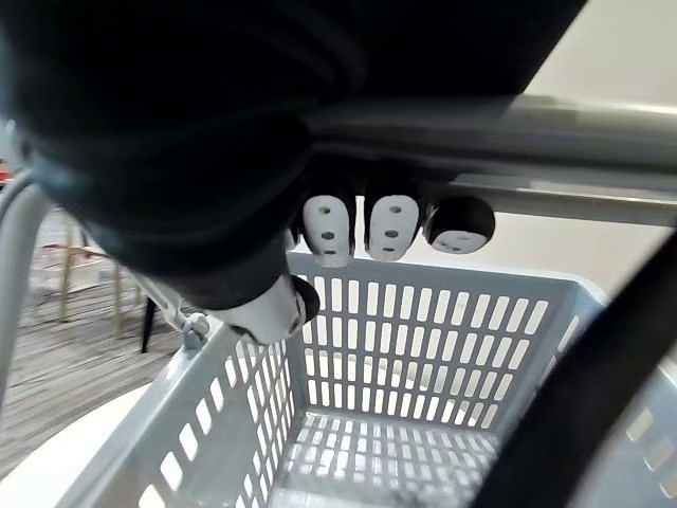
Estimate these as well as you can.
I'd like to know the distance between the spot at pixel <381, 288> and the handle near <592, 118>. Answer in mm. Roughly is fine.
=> 223 millimeters
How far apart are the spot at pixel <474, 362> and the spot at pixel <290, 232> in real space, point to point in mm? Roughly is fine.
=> 278 millimeters
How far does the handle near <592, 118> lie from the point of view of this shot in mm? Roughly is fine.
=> 62 millimeters
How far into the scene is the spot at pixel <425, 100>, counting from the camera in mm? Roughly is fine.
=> 68 millimeters
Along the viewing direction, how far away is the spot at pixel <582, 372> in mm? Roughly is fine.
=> 89 millimeters
